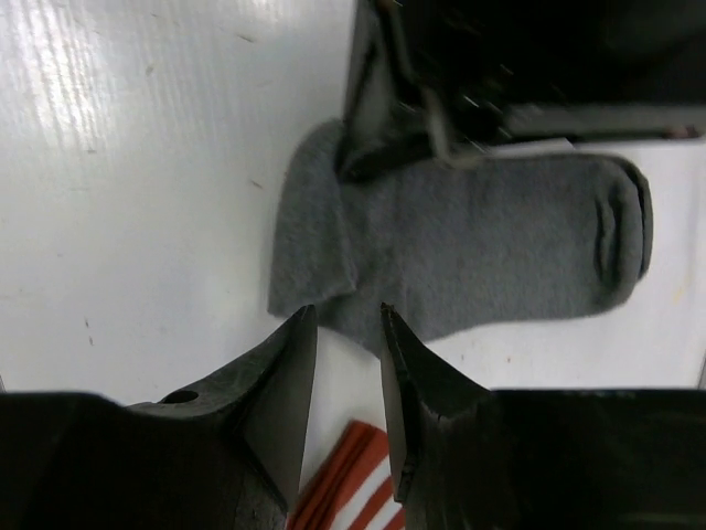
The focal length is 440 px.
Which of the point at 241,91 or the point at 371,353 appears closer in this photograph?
the point at 241,91

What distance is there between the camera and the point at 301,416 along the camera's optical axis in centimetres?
11.4

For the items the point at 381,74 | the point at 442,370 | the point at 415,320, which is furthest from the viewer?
the point at 415,320

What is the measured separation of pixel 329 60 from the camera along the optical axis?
0.189 metres

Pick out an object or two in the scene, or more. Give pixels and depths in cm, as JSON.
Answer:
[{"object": "red-white striped cuff", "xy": [353, 486], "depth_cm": 21.4}, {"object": "plain dark grey sock", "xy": [485, 254], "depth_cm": 22.7}]

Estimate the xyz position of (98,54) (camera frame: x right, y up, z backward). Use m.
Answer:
(-0.099, 0.078, -0.161)

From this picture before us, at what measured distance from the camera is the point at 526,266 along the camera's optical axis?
0.774 ft

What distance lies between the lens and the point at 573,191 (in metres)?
0.237

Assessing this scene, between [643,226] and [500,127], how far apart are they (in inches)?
7.92

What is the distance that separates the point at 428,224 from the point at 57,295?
161 mm

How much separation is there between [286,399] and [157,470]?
0.049 meters

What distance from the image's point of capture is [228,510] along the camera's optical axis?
0.064 m

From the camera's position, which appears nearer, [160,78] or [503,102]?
[503,102]

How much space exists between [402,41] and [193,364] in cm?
15.7

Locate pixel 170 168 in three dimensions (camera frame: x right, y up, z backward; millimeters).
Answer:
(-78, 38, -175)

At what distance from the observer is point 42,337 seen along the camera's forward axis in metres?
0.170

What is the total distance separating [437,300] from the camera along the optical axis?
0.220 meters

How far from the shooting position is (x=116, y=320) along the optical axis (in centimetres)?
17.8
